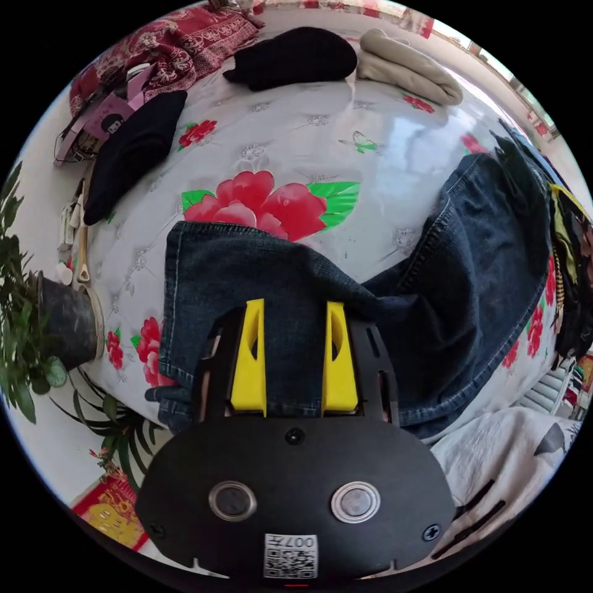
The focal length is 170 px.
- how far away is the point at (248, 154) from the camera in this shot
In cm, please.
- About 18.7 cm.
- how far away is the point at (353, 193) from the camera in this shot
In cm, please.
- About 17.8 cm.
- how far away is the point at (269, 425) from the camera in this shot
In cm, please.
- About 4.8 cm.
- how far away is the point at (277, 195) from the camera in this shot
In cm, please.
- About 18.4 cm.
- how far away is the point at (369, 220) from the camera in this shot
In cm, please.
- About 17.8 cm.
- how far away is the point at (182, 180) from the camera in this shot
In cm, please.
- About 19.6 cm.
